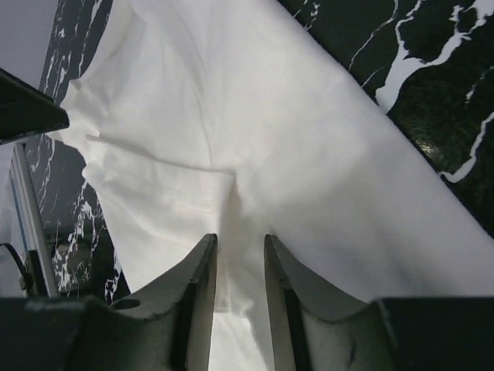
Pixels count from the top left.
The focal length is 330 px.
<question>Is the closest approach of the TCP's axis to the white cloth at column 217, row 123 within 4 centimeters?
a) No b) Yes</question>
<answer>b</answer>
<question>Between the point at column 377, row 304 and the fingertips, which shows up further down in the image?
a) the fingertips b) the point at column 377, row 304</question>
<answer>b</answer>
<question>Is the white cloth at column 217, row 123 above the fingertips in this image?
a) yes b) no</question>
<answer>a</answer>
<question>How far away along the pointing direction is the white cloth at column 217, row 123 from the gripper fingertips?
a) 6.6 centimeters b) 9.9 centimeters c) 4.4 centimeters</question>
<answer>a</answer>
